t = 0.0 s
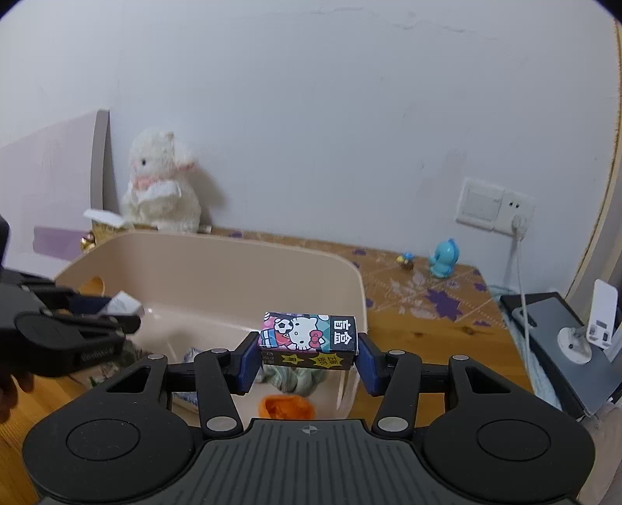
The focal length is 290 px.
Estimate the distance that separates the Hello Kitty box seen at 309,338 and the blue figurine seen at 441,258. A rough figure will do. 16 inches.
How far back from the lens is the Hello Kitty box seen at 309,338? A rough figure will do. 5 inches.
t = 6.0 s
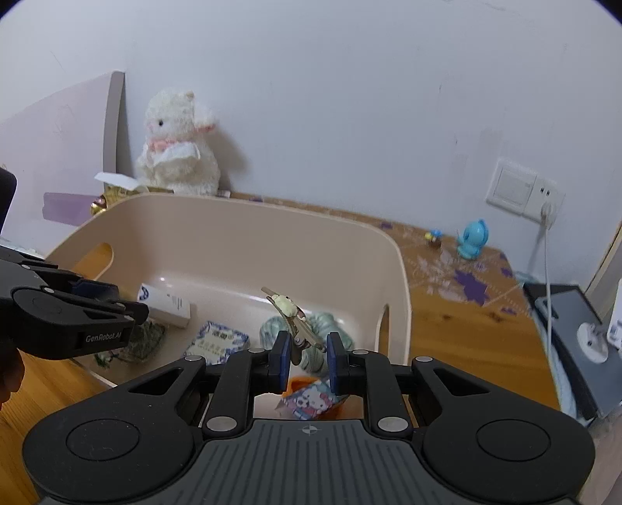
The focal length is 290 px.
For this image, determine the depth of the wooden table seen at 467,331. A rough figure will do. 13 inches.
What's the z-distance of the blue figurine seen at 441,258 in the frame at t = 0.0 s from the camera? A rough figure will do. 19 inches.
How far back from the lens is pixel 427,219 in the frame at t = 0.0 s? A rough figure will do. 20 inches.
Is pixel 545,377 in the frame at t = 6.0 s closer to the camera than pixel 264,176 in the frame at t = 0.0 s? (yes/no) Yes.
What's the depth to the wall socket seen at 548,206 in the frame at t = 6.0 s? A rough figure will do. 16 inches.
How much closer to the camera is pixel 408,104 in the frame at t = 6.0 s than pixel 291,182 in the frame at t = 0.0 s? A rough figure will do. 5 inches.
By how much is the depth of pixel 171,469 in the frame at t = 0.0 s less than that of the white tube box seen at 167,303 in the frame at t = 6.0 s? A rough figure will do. 9 inches.
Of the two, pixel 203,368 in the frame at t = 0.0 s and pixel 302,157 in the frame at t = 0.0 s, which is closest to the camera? Pixel 203,368 in the frame at t = 0.0 s.
